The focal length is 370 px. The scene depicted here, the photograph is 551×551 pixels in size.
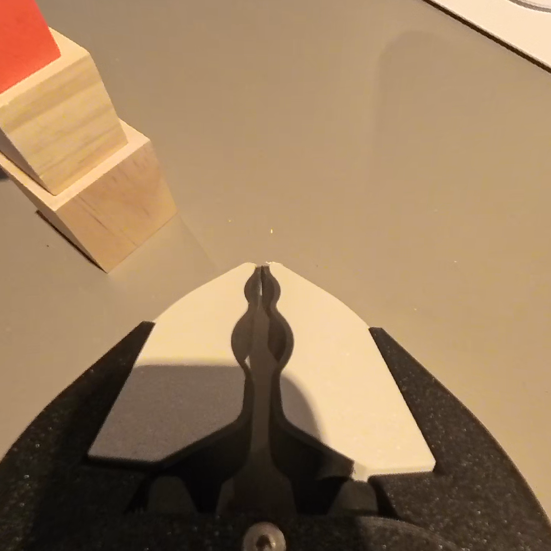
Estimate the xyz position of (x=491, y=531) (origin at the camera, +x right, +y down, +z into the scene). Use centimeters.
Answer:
(3.2, 3.8, 5.3)

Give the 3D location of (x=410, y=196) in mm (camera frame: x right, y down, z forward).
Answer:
(75, -43, 210)

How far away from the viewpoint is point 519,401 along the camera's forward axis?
0.16m

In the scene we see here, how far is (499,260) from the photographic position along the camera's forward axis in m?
0.19

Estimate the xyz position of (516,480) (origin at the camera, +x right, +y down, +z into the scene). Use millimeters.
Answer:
(40, 34, 61)

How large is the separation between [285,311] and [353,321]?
0.02 meters

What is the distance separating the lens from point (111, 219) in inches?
6.64

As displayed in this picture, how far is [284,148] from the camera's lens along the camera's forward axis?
0.23m

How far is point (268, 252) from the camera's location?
19.2 centimetres

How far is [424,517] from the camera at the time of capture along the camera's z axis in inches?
2.15

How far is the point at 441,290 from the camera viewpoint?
0.18m

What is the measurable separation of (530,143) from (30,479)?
0.28 metres

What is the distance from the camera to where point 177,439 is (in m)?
0.06

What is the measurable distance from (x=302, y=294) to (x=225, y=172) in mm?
136

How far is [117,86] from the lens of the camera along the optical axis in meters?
0.25
